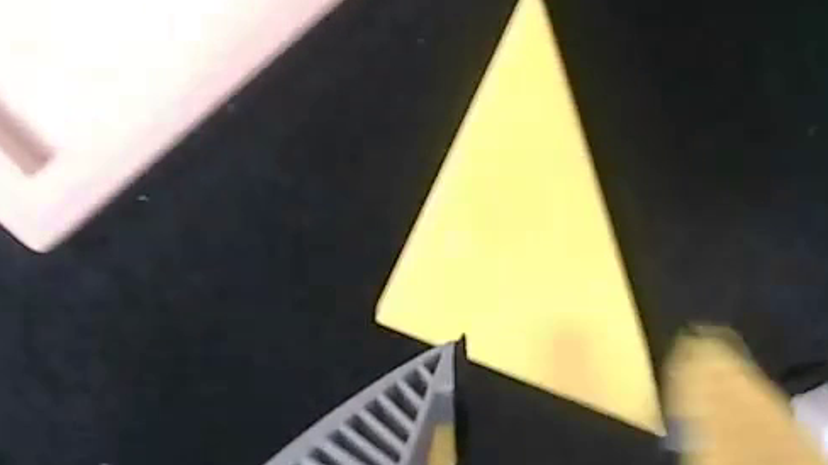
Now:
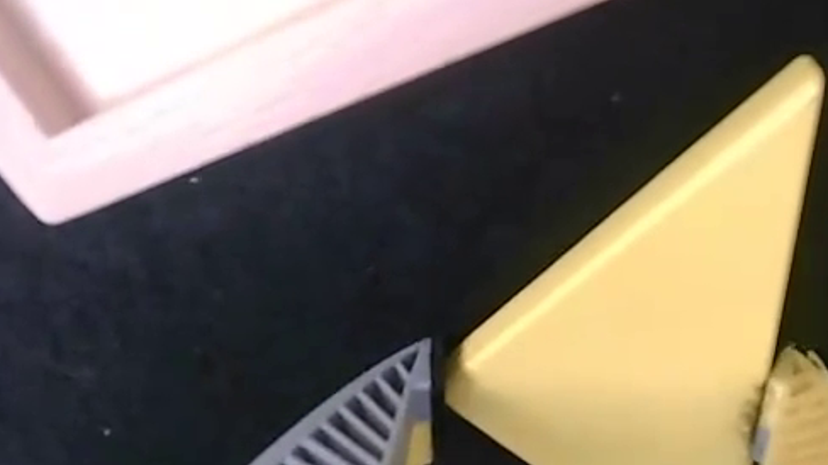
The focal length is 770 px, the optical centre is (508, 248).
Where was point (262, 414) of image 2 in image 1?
[238, 394]
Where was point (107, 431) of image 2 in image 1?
[106, 462]
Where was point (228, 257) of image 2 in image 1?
[180, 256]
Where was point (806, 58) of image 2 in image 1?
out of view
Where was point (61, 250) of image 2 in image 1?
[48, 295]
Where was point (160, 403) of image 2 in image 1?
[152, 413]
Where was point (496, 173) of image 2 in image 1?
[358, 124]
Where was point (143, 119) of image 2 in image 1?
[95, 155]
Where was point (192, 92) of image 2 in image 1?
[127, 123]
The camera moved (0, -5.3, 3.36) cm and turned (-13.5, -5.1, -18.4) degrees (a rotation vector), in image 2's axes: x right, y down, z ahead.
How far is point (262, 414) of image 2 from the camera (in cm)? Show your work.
In image 1: (238, 394)
Lens distortion: small
Corrected for the turn = (238, 394) rotated by (13.5, 5.1, 18.4) degrees = (310, 134)
Shift in y = 134 - 414 = -280 px
Pixels from centre = 134 - 248 = -114 px
Depth = (focal length * move down - pixels from centre * move ahead) / shift = (770 * (-5.3) - (-114) * 3.36) / (-280) = (-4081 - (-383.04)) / (-280) = -3697.96 / (-280) = 13.2 cm
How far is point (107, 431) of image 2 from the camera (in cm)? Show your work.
In image 1: (106, 462)
Lens distortion: small
Corrected for the turn = (106, 462) rotated by (13.5, 5.1, 18.4) degrees = (179, 156)
Shift in y = 156 - 431 = -275 px
Pixels from centre = 156 - 248 = -92 px
Depth = (focal length * move down - pixels from centre * move ahead) / shift = (770 * (-5.3) - (-92) * 3.36) / (-275) = (-4081 - (-309.12)) / (-275) = -3771.88 / (-275) = 13.7 cm
